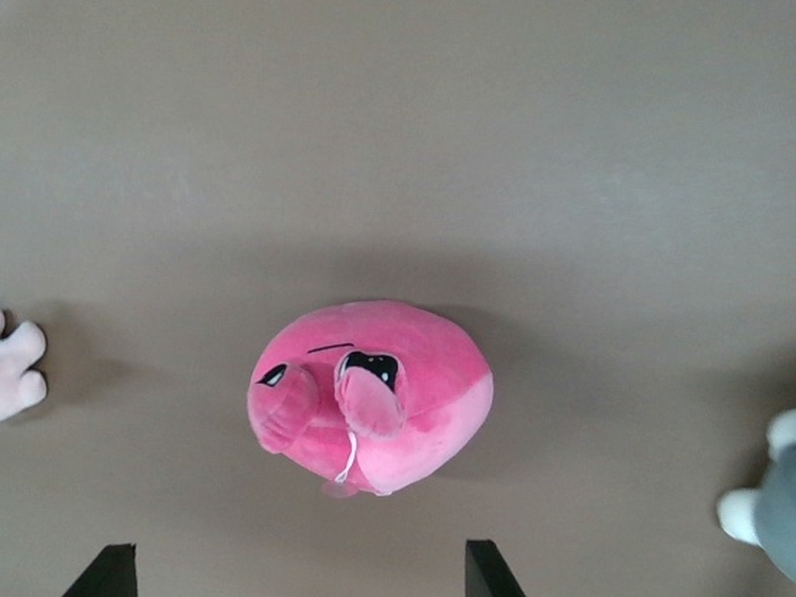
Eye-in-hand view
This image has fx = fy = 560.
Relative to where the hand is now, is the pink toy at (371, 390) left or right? right
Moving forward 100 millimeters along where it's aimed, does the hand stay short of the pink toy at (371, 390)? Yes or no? Yes
